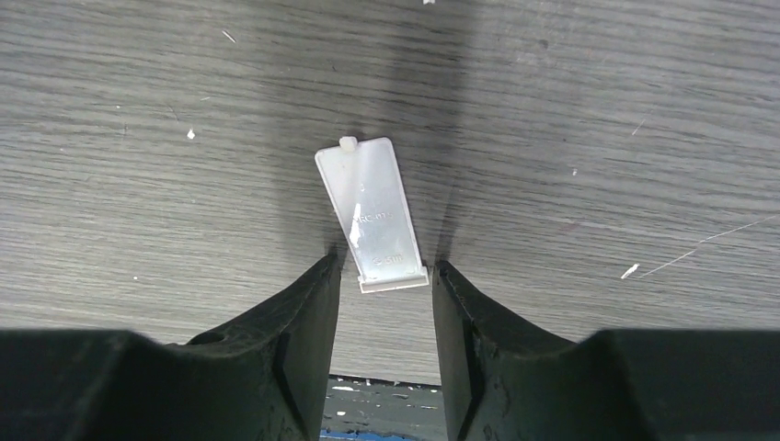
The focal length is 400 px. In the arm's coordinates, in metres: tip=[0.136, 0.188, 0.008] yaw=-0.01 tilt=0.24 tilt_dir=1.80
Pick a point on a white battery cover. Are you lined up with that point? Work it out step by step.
White battery cover: at (372, 214)
Where the gripper would land: (384, 266)
Gap right in the picture: about -0.003 m
Gap up in the picture: about 0.025 m
Picture right, in the arm's axes = (cos(yaw), sin(yaw)) = (cos(-0.01), sin(-0.01)) = (1.000, -0.010)
Picture up, in the arm's axes = (-sin(yaw), cos(yaw)) = (0.010, 1.000)
Move = gap right * picture right + gap up * picture up = -0.003 * (1.000, -0.010) + 0.025 * (0.010, 1.000) = (-0.003, 0.025) m
New position = tip + move = (0.136, 0.188) + (-0.003, 0.025) = (0.133, 0.213) m
Length of the move = sqrt((-0.003)^2 + 0.025^2) = 0.025 m
Lined up (within 0.02 m)? 0.025 >= 0.02, so no
